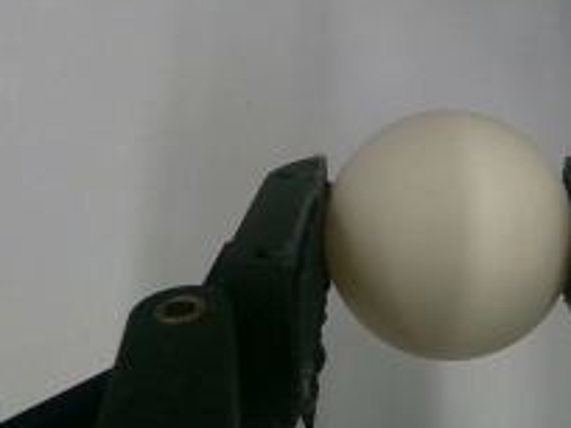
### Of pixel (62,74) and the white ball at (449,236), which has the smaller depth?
white ball at (449,236)

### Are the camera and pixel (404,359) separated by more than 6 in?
Yes

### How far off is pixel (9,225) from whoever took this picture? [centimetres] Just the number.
25.5

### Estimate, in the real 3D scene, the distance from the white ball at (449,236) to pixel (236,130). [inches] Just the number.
6.5

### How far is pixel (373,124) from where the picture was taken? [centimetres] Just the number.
21.3

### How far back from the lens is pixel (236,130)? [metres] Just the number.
0.231

